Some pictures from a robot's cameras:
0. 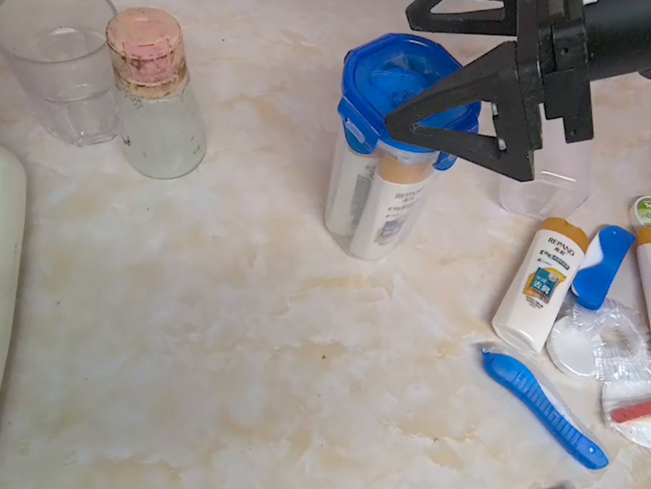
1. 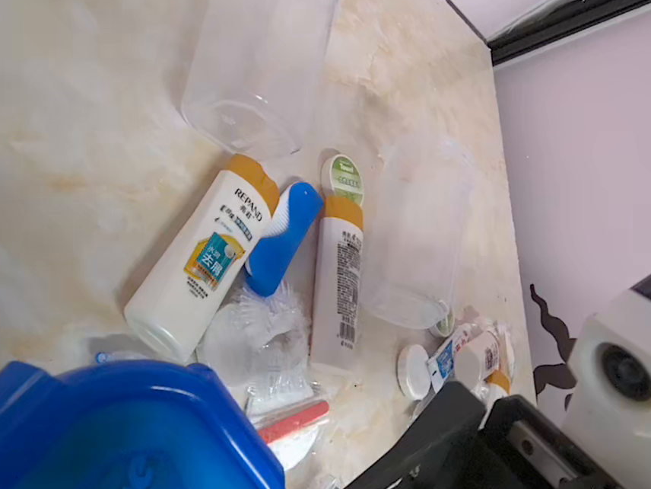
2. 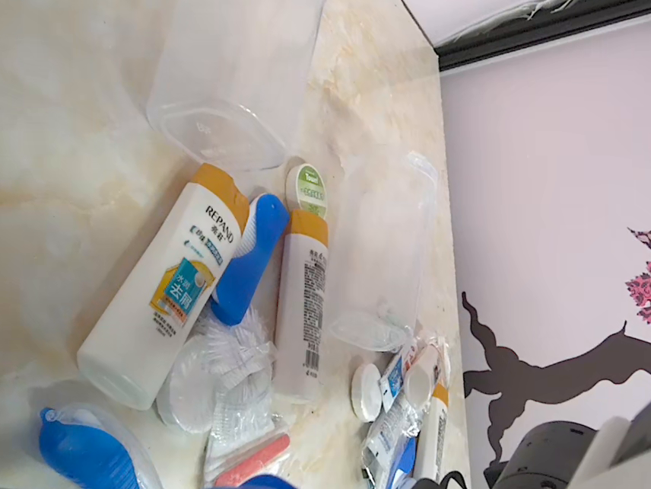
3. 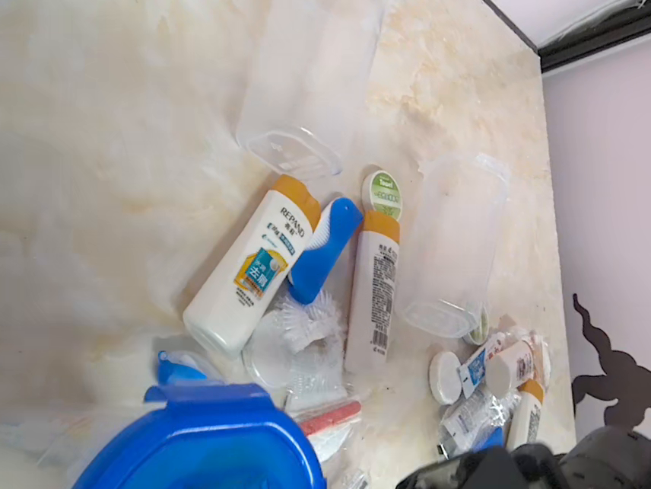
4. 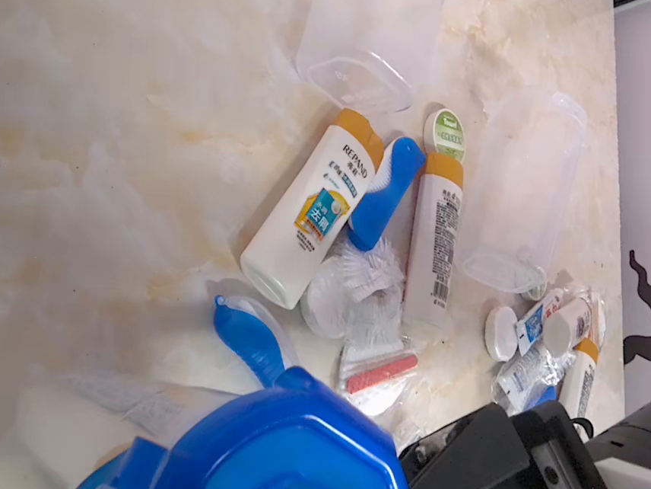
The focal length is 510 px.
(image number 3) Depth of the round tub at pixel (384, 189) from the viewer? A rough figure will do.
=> 0.44m.
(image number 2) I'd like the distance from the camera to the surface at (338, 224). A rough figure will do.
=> 0.43m.
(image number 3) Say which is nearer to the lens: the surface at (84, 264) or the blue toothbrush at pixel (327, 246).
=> The surface at (84, 264).
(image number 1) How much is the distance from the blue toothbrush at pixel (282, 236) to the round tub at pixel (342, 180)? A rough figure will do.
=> 0.09m.
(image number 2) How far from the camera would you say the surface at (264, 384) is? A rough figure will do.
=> 0.30m.
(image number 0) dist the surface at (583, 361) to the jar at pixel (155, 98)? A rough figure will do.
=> 0.36m.
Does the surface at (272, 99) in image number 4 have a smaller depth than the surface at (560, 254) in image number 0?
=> Yes.
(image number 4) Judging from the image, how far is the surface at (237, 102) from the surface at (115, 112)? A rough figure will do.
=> 0.07m.
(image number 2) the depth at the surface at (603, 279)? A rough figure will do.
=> 0.74m.
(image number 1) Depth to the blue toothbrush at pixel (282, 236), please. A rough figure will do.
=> 0.34m.
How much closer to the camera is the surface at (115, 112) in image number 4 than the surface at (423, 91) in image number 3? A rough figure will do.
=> 0.30m.
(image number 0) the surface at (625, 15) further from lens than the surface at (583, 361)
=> No.
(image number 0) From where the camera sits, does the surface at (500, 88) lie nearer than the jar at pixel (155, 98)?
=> Yes.
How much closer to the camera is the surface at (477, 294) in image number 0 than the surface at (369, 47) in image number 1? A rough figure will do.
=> 0.10m.
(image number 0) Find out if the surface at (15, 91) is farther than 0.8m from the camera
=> No.
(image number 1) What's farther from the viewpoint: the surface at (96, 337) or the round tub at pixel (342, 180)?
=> The round tub at pixel (342, 180).
